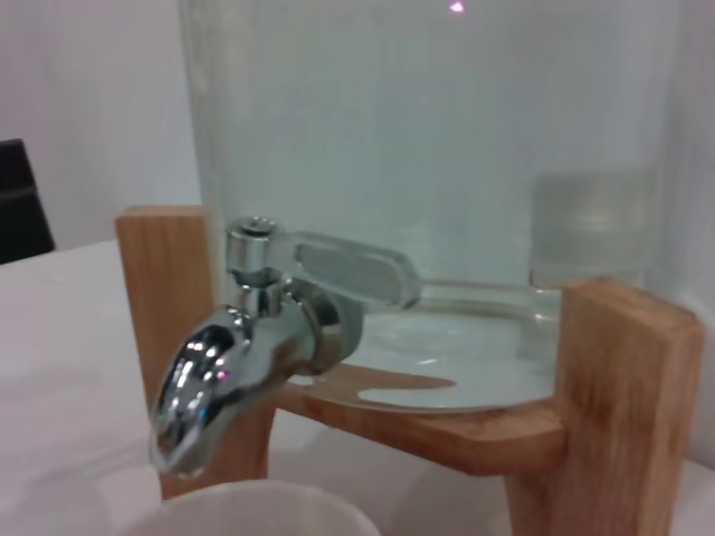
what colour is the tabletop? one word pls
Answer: White
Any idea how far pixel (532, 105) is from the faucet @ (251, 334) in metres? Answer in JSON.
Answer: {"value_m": 0.124}
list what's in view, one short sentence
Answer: A clear drink dispenser with a shiny spigot on a stand, the rim of a white cup below it, a tabletop, and a black object at the left edge.
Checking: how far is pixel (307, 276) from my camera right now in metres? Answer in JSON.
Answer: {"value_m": 0.150}
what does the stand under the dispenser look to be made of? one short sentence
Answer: The stand looks like it's made of wood.
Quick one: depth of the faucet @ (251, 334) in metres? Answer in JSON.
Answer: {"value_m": 0.168}
